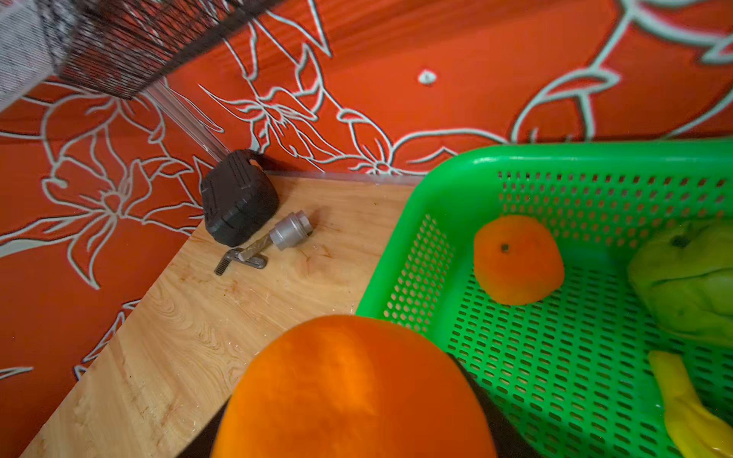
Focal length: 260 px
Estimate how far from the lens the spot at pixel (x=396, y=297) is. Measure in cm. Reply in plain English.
Judging by eye, the spot at pixel (x=396, y=297) is 22.1 cm from the camera.
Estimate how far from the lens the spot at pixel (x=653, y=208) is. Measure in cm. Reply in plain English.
Judging by eye, the spot at pixel (x=653, y=208) is 18.8 cm from the camera.
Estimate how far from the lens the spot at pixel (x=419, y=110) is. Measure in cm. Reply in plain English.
Judging by eye, the spot at pixel (x=419, y=110) is 32.8 cm from the camera.
